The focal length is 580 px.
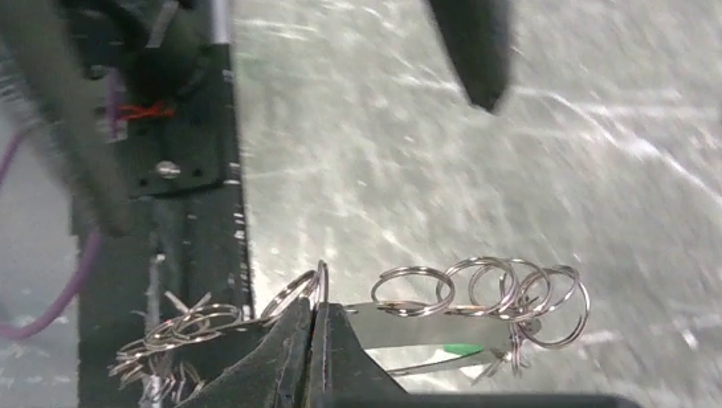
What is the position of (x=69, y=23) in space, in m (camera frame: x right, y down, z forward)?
(-0.160, -0.099, 0.314)

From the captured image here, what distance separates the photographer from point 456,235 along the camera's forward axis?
1.209 ft

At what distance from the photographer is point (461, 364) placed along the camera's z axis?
1.119 feet

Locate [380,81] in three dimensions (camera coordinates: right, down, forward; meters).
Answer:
(0.014, -0.086, 0.414)

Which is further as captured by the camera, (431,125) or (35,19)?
(431,125)

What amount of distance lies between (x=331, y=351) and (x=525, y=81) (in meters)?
0.34

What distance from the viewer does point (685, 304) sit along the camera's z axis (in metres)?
0.34

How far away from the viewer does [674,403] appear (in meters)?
0.32

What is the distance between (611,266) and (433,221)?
110 mm

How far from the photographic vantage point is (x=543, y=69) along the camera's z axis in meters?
0.40

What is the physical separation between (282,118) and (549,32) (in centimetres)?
19.5

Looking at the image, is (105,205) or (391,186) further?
(391,186)

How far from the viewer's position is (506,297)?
34.9 centimetres

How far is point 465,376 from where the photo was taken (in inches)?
13.29

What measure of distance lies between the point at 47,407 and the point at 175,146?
0.633 feet

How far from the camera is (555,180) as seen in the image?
1.225 ft

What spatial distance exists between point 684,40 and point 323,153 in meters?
0.25

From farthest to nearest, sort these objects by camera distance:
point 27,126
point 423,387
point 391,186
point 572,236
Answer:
point 391,186, point 572,236, point 423,387, point 27,126

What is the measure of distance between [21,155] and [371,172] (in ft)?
0.87

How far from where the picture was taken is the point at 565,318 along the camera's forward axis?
0.34 meters

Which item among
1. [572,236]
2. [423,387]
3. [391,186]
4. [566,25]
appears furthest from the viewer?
[566,25]

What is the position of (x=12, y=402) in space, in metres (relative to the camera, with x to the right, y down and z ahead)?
(-0.230, 0.130, 0.360)

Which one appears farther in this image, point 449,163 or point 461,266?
point 449,163
